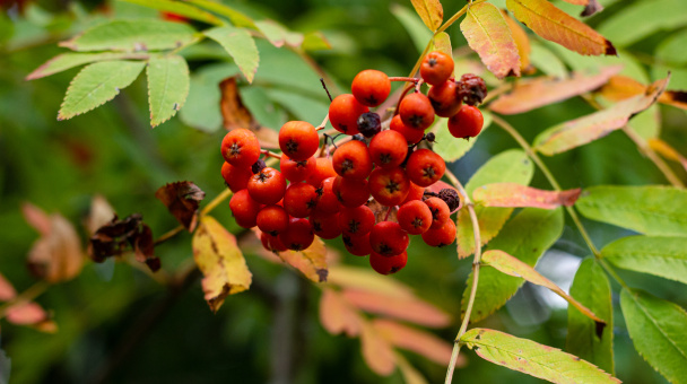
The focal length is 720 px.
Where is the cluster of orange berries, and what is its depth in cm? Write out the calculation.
Position in the image: (357, 169)
Edges: (237, 221), (481, 118)
Apparent size = √((481 − 237)² + (221 − 118)²) = 265 px
Physical size ≈ 5.6 cm
Depth = focal length × physical size ÷ apparent size = 720 × 5.6 ÷ 265 = 15.2 cm
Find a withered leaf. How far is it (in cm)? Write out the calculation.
Position in the image: (243, 114)
Edges: (219, 84), (271, 147)
Apparent size = √((271 − 219)² + (147 − 84)²) = 82 px
Physical size ≈ 2.2 cm
Depth = focal length × physical size ÷ apparent size = 720 × 2.2 ÷ 82 = 19.3 cm
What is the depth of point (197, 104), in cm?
22.8
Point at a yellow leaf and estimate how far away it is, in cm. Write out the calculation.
Position in the image: (219, 262)
Edges: (207, 216), (227, 295)
Apparent size = √((227 − 207)² + (295 − 216)²) = 81 px
Physical size ≈ 2.0 cm
Depth = focal length × physical size ÷ apparent size = 720 × 2.0 ÷ 81 = 17.8 cm
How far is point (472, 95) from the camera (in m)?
0.144
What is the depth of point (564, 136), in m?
0.192
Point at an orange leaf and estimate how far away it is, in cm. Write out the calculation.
Position in the image: (550, 90)
Edges: (489, 107), (622, 69)
Apparent size = √((622 − 489)² + (107 − 69)²) = 138 px
Physical size ≈ 3.9 cm
Depth = focal length × physical size ÷ apparent size = 720 × 3.9 ÷ 138 = 20.3 cm
